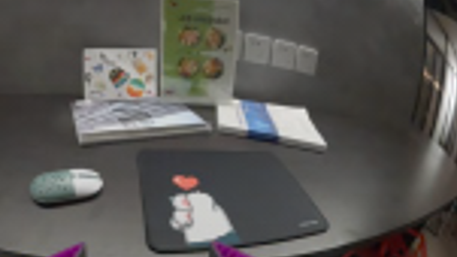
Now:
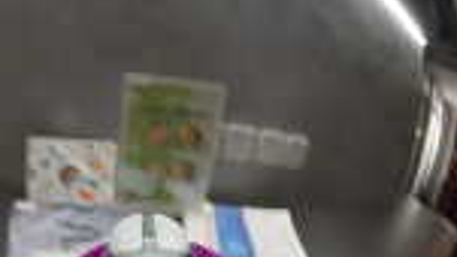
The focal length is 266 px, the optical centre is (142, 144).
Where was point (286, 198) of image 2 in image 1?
[301, 99]
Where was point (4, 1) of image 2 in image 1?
out of view
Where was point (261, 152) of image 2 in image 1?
[277, 58]
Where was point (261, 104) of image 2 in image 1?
[272, 17]
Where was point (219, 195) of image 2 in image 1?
[243, 94]
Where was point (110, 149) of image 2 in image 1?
[151, 54]
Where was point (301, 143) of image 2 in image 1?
[311, 52]
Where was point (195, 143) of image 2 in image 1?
[220, 44]
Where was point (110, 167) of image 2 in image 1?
[152, 69]
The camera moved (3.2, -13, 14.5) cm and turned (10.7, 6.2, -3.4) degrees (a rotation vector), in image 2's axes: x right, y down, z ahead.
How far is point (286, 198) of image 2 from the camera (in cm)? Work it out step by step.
In image 1: (301, 99)
Lens distortion: too large to triangulate
Depth by eye ≈ 74.8 cm
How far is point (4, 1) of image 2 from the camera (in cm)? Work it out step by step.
In image 1: out of view, so can't triangulate
Depth by eye ≈ 51.3 cm
